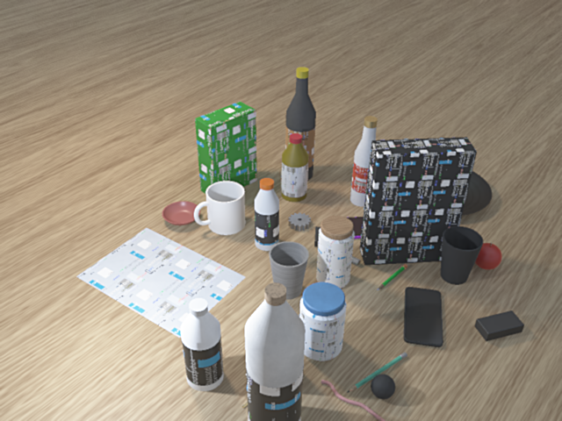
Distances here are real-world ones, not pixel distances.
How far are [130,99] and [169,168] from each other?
1.512 ft

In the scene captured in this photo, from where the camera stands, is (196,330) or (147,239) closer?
(196,330)

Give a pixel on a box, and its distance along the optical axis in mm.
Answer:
(226,146), 1483 mm

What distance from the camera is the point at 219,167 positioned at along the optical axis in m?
1.497

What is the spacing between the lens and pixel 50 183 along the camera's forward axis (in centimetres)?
159.7

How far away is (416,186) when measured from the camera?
1234 millimetres

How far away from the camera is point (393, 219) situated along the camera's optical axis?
1281mm

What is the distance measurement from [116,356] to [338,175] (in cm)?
77.7

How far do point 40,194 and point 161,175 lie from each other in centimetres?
30.7

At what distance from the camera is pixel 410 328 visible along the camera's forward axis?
1.191m

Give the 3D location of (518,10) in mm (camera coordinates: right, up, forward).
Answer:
(1081, 913, 2774)

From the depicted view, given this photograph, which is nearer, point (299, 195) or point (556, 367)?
point (556, 367)

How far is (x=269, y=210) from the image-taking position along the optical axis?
1321 millimetres

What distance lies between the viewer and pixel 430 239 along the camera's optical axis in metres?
1.323

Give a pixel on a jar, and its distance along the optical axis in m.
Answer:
(323,320), 1.064 m

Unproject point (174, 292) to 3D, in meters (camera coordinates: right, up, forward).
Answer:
(-0.223, -0.172, 1.276)

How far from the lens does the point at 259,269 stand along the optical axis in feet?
4.384

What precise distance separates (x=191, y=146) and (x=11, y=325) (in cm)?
75.1

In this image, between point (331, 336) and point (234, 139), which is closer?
point (331, 336)
